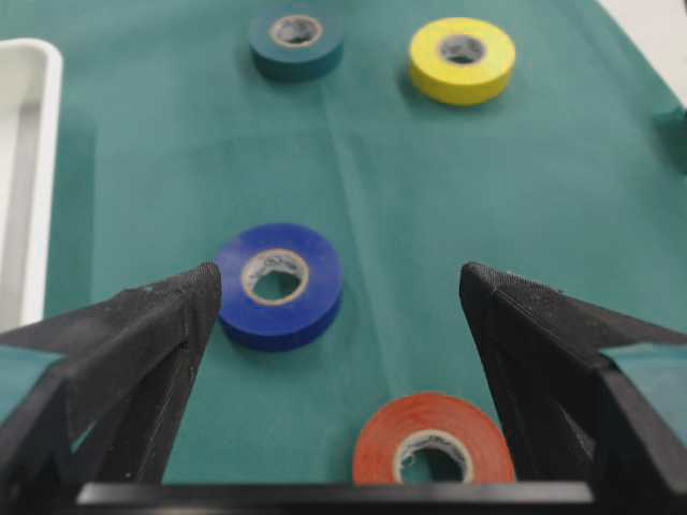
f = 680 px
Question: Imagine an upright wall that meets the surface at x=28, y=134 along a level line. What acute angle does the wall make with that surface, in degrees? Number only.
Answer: 89

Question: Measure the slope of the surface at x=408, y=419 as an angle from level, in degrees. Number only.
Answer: 3

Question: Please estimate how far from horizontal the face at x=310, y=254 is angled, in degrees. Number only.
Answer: 4

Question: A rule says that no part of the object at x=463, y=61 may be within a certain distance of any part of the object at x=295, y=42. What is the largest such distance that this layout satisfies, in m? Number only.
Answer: 0.050

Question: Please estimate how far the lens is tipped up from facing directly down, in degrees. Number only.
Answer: 35

